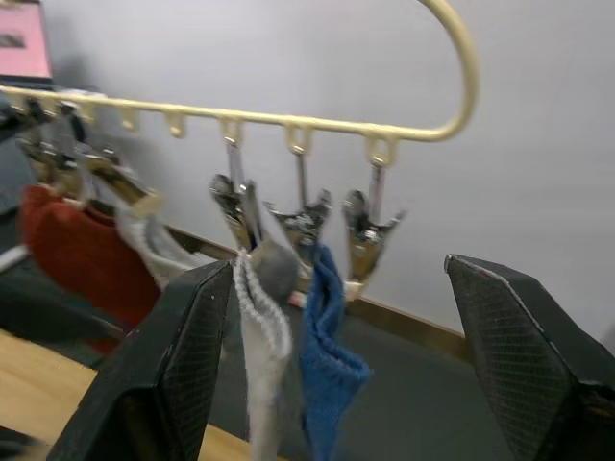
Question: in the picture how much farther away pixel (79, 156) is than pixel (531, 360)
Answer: Around 18.1 centimetres

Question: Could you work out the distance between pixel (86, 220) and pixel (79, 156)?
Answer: Around 4.4 centimetres

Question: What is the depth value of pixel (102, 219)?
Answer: Around 26.5 centimetres

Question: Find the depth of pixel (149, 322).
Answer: Around 7.2 centimetres

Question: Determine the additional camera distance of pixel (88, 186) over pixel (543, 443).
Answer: Around 18.8 centimetres

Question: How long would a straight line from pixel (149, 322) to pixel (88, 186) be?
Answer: Around 22.1 centimetres

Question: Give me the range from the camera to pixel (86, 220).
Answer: Around 26.2 centimetres

